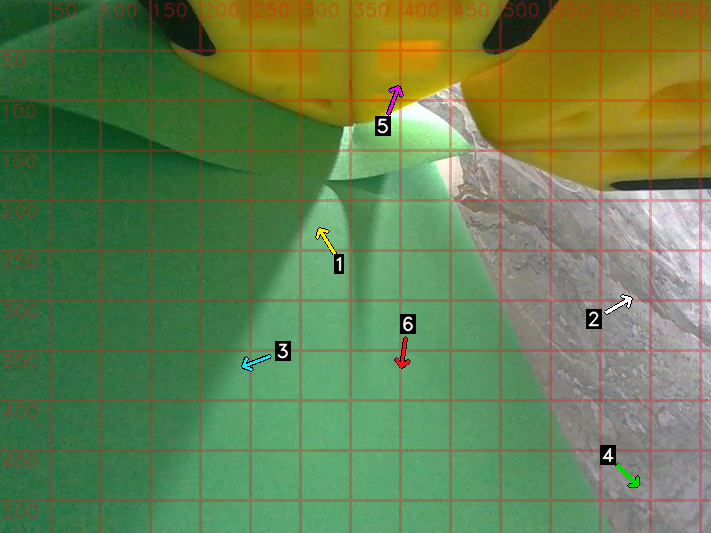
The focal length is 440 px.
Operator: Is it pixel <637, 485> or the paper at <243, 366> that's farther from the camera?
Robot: pixel <637, 485>
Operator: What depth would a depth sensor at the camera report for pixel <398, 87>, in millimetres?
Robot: 74 millimeters
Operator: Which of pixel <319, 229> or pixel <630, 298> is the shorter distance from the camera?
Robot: pixel <319, 229>
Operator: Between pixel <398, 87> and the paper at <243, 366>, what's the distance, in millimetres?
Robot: 52 millimeters
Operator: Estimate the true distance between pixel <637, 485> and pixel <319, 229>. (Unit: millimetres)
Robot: 98 millimeters
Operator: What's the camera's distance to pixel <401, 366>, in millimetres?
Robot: 71 millimeters
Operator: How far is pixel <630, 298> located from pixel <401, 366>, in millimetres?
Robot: 129 millimeters
